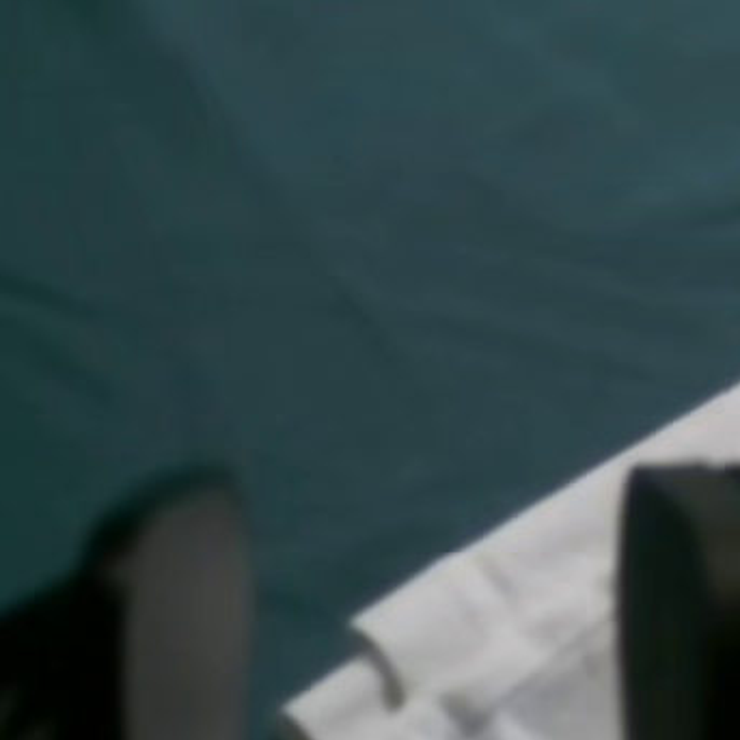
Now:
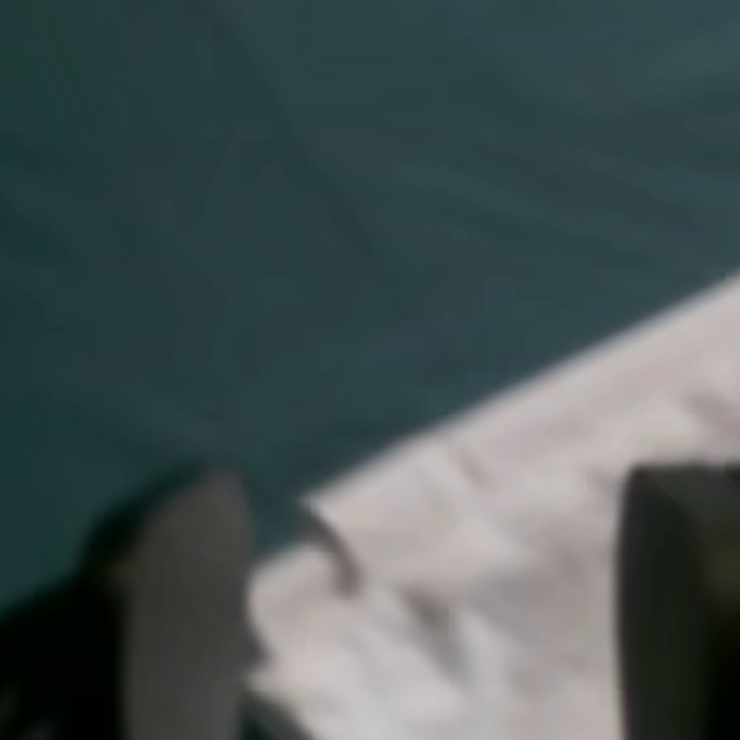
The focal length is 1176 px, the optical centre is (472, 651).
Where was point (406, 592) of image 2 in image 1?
[448, 701]
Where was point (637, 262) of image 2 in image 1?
[646, 378]
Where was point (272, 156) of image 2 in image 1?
[310, 307]
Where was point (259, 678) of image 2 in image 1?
out of view
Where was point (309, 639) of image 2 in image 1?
out of view
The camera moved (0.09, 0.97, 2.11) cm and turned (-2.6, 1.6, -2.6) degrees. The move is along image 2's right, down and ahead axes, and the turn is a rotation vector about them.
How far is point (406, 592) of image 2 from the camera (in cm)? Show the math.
Same point in image 1: (448, 701)
Lens distortion: small
With the camera's turn undone = (448, 701) rotated by (2.6, -1.6, 2.6) degrees = (414, 646)
Shift in y = 646 − 592 = 54 px
Pixels from centre = 646 − 651 = -5 px
Depth = (focal length × move down − pixels from centre × move ahead) ÷ shift = (1176 × 0.97 − (-5) × 2.11) ÷ 54 = (1140.72 − (-10.55)) ÷ 54 = 1151.27 ÷ 54 = 21.3 cm
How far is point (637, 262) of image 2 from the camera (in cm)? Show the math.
Same point in image 1: (646, 378)
Lens distortion: small
With the camera's turn undone = (646, 378) rotated by (2.6, -1.6, 2.6) degrees = (628, 330)
Shift in y = 330 − 262 = 68 px
Pixels from centre = 330 − 651 = -321 px
Depth = (focal length × move down − pixels from centre × move ahead) ÷ shift = (1176 × 0.97 − (-321) × 2.11) ÷ 68 = (1140.72 − (-677.31)) ÷ 68 = 1818.03 ÷ 68 = 26.7 cm
